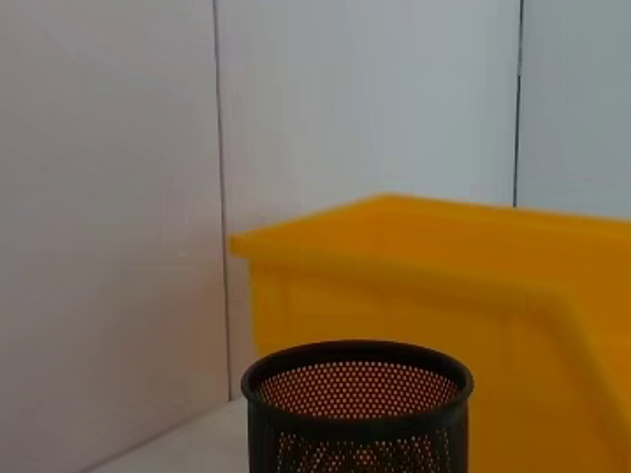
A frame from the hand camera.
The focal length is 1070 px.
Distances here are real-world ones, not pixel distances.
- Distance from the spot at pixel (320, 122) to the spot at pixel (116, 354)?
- About 220 millimeters, straight-line.
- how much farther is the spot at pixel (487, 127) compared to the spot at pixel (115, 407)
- 344 millimeters behind.
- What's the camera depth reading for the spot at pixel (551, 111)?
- Estimated at 933 millimeters.
